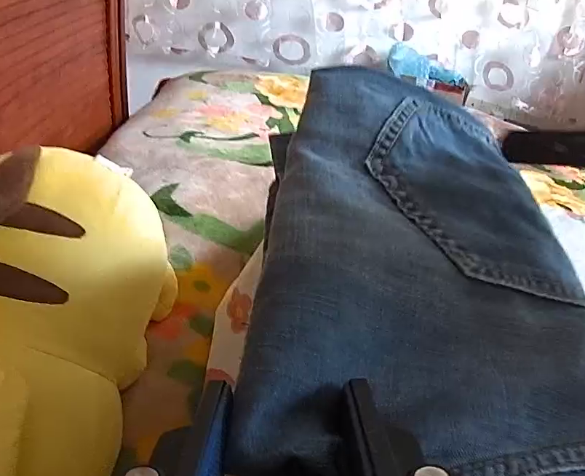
Input: I want to know how far the spot at pixel (536, 255) is from the camera. Tell me briefly.
Output: It's roughly 17.0 cm from the lens.
Input: How much distance separates the camera from the spot at pixel (571, 81)? Tell me briefly.
Output: 177.0 cm.
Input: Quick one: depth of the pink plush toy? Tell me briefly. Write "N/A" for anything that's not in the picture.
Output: N/A
Input: Is a yellow plush toy in the frame?
Output: yes
Input: Does this frame include the folded blue jeans?
Output: yes
